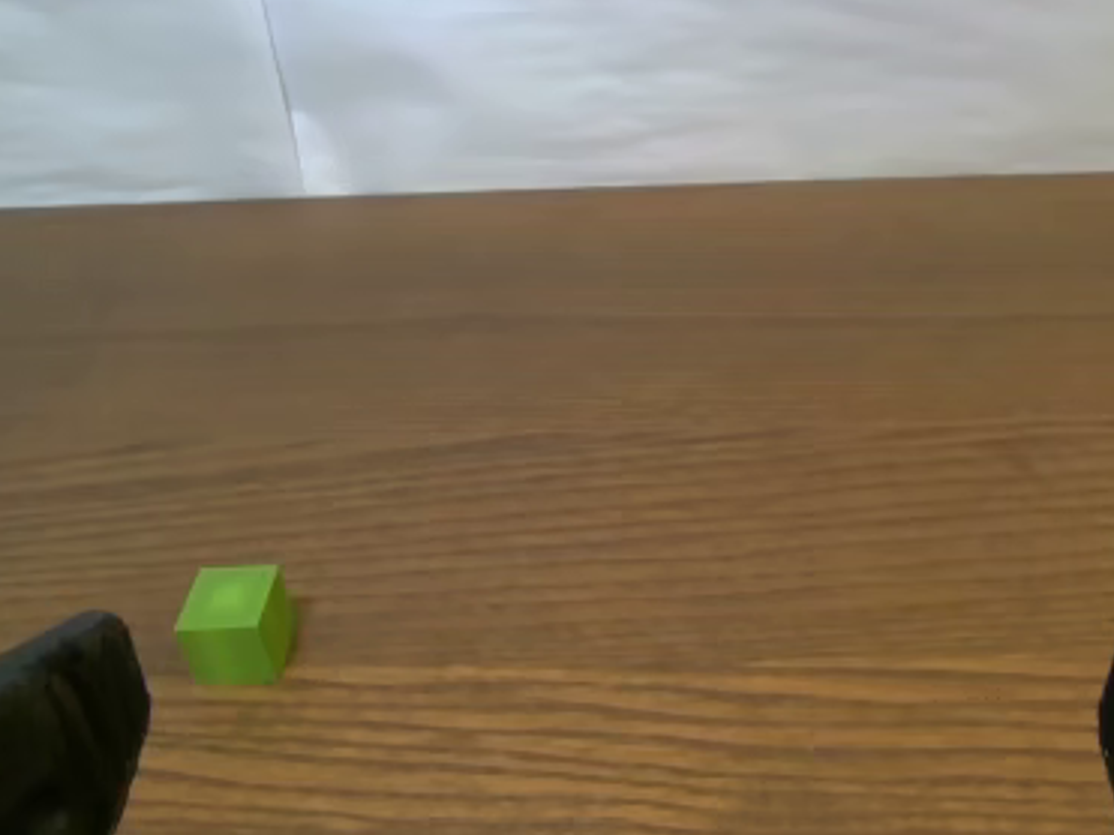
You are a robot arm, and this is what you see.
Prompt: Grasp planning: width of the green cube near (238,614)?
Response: around 1.4 in

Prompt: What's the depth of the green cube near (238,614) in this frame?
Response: around 12.2 in

